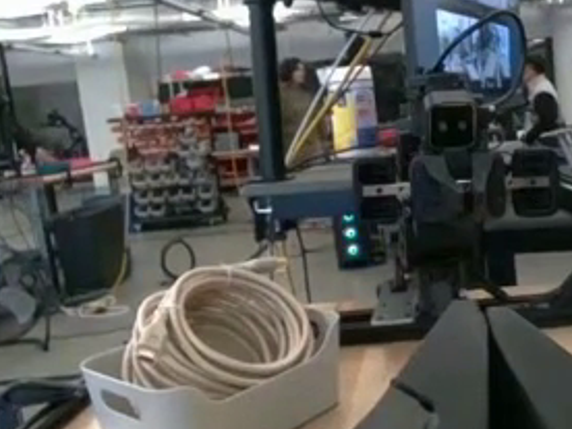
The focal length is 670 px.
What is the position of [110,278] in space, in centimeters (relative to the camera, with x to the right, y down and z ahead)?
(-54.6, 20.9, 233.9)

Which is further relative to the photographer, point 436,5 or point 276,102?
point 276,102

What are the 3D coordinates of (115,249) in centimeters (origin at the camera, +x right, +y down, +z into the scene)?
(-53.8, 11.6, 235.9)

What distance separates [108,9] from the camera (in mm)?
2839

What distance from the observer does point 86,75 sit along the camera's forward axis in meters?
2.948

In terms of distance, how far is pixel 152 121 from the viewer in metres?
2.669

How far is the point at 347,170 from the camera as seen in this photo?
0.991 metres

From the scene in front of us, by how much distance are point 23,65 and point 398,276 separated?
2581 mm

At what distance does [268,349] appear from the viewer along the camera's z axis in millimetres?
560

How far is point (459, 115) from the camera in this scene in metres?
0.588

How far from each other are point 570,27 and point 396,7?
6.885 ft

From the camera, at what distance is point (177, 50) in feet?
9.784

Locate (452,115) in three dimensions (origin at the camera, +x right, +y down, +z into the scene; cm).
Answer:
(15.0, -9.0, 58.9)

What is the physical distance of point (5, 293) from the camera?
6.949 ft

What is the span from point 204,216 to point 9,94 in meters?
0.779

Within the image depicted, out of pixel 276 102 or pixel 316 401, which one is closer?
pixel 316 401

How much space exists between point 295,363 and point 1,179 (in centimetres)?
193.9

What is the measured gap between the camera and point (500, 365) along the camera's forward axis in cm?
8.0

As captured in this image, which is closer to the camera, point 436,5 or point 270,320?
point 270,320

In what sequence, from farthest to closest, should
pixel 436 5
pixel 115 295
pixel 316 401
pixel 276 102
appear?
1. pixel 115 295
2. pixel 276 102
3. pixel 436 5
4. pixel 316 401

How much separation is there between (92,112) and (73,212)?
0.777 metres

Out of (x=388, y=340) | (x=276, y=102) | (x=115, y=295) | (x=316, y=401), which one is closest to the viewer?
(x=316, y=401)

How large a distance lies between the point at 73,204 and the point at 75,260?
34.4cm
